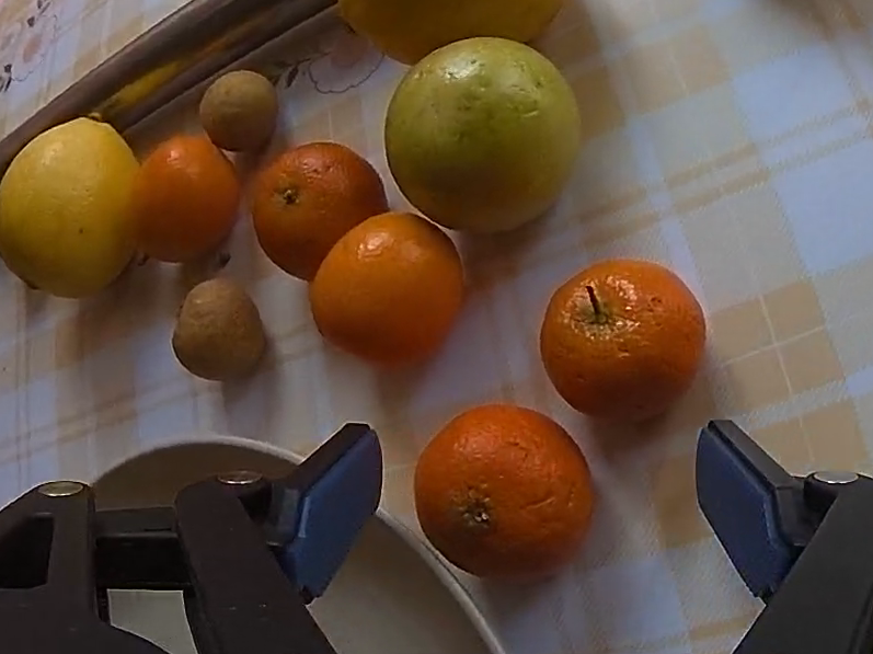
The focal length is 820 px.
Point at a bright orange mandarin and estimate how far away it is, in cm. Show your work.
Position in the image: (504, 490)
Opposite edges: (414, 491), (595, 491)
Apparent size = 595 − 414 = 181 px
Physical size ≈ 3.8 cm
Distance = focal length × physical size ÷ apparent size = 820 × 3.8 ÷ 181 = 17.2 cm
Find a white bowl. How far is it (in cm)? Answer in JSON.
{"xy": [455, 588], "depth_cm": 16.1}
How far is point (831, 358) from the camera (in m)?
0.17
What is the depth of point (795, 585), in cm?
7.1
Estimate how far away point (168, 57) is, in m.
0.27
